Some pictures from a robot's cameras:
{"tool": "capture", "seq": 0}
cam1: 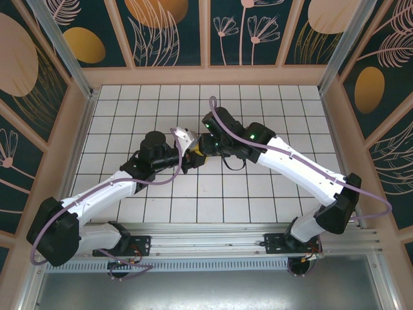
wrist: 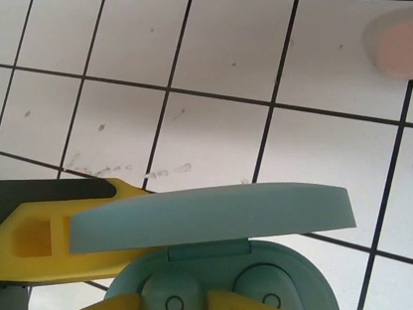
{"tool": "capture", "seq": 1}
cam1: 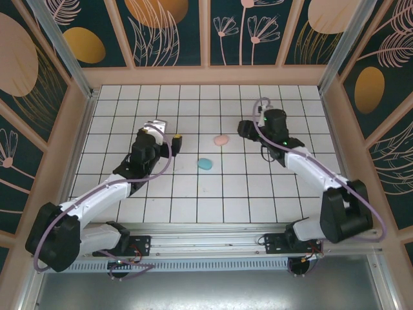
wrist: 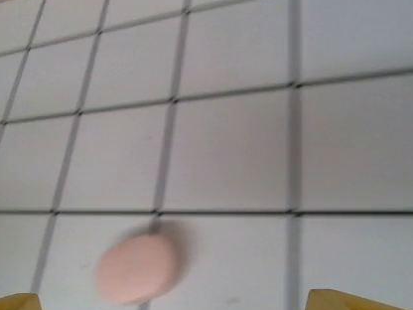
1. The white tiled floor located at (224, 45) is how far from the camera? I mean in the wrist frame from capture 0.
Approximately 0.368 metres.
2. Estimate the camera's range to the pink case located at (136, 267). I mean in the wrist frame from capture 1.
It's roughly 0.253 metres from the lens.
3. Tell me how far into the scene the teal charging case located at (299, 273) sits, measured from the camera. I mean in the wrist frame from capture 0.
Maybe 0.096 metres.
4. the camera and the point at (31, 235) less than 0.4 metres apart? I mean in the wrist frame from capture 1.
Yes
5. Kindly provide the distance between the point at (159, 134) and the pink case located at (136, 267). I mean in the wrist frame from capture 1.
0.117 metres
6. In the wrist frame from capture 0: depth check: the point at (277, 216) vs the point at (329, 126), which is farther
The point at (329, 126) is farther.
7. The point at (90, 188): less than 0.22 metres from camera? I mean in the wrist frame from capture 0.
Yes
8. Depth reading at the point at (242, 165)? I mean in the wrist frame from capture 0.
I'd estimate 0.346 metres.
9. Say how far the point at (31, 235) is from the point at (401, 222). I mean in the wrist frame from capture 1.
roughly 0.280 metres
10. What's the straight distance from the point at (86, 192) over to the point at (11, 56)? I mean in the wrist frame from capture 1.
Around 0.235 metres, point to point.
